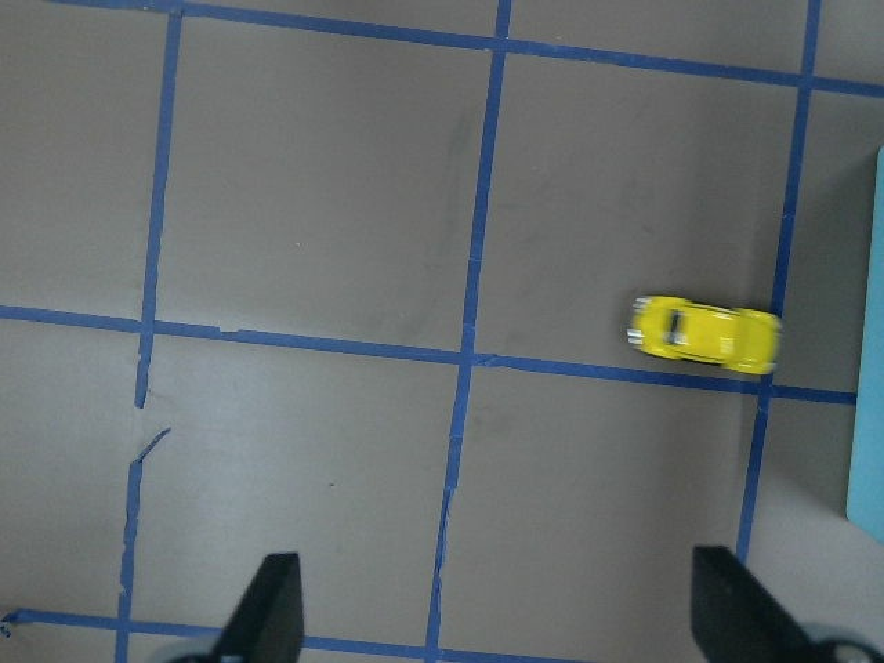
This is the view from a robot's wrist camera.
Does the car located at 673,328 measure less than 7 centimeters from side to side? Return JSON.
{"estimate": true}

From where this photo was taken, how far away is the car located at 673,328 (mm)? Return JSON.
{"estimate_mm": 486}

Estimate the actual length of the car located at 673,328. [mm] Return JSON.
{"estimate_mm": 105}

